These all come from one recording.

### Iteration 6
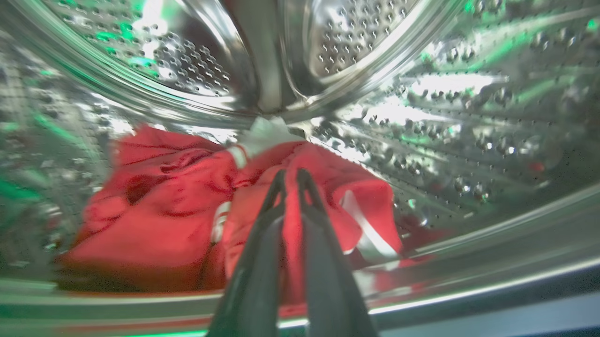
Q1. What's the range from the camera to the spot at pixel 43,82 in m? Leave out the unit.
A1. 0.230


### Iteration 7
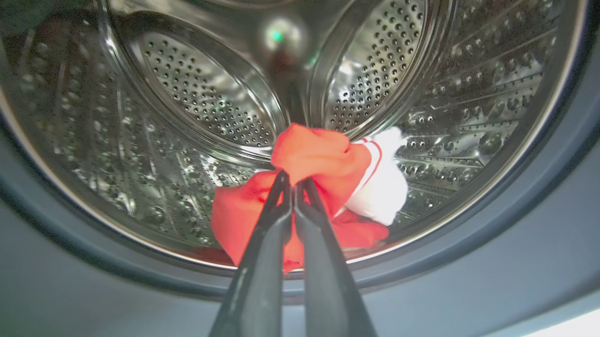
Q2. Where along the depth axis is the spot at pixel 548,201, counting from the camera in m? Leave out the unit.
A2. 0.136

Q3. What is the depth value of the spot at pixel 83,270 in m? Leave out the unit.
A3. 0.139

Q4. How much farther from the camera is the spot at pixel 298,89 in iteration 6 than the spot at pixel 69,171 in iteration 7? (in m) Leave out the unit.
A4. 0.217

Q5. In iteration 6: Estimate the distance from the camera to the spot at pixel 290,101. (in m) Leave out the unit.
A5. 0.375

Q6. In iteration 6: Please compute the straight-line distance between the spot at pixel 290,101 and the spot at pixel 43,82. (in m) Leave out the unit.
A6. 0.297

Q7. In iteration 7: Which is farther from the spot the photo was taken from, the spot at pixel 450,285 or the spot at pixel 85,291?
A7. spot at pixel 450,285

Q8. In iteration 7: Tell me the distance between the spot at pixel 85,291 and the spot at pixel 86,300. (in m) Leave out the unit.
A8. 0.005

